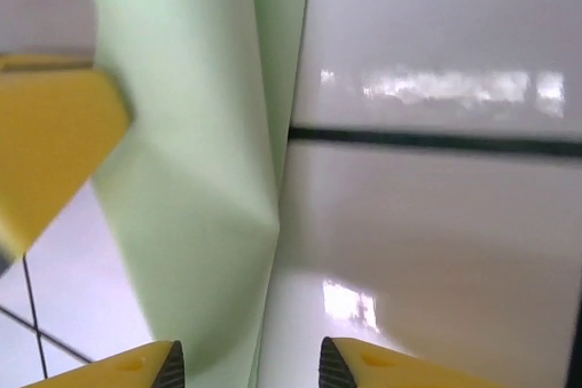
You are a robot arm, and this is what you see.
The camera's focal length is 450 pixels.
Operator: How far ahead of your fingertips is the pale green paper at pixel x=190, y=28, counting only the way the gripper faces?
Robot: 2.3 cm
Operator: In which lateral direction, left or right, does the pale green paper at pixel x=190, y=28 sit relative to the gripper?
Robot: Left
Operator: Seen from my wrist camera, is the pale green paper at pixel x=190, y=28 above or below my line, and how far?
Robot: Up: 6.3 cm
